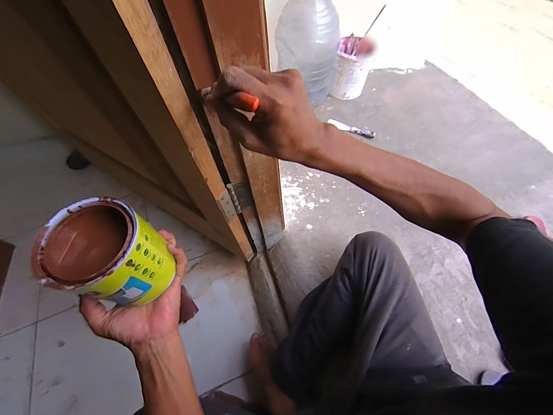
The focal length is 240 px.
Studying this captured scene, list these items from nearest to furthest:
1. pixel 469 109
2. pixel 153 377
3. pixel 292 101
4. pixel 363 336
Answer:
pixel 292 101 < pixel 153 377 < pixel 363 336 < pixel 469 109

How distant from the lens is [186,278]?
2.792ft

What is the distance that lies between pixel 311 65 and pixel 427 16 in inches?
29.57

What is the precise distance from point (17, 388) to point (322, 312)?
92.7 centimetres

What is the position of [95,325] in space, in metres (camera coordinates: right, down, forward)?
(-0.226, 0.148, 0.305)

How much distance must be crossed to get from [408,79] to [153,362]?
1460 millimetres

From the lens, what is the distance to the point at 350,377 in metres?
0.46

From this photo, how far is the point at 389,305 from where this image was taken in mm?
516

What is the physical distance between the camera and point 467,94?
1.12 m

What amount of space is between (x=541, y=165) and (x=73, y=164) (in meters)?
1.90

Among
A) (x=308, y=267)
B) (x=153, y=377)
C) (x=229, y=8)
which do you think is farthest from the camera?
(x=308, y=267)

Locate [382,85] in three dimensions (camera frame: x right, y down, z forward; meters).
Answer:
(0.504, -0.576, 1.158)

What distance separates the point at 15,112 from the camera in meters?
1.17

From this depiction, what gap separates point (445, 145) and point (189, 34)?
1.02 meters

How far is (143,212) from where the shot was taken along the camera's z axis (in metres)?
1.01

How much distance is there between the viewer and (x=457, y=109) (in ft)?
3.65

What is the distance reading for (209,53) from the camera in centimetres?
28.7

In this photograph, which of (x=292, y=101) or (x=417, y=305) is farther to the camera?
(x=417, y=305)

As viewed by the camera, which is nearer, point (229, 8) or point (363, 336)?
point (229, 8)

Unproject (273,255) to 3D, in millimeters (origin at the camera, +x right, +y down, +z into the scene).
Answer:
(-11, 154, 786)

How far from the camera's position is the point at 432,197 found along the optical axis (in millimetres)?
298

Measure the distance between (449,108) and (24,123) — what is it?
2.04 metres

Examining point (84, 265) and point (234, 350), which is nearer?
point (84, 265)
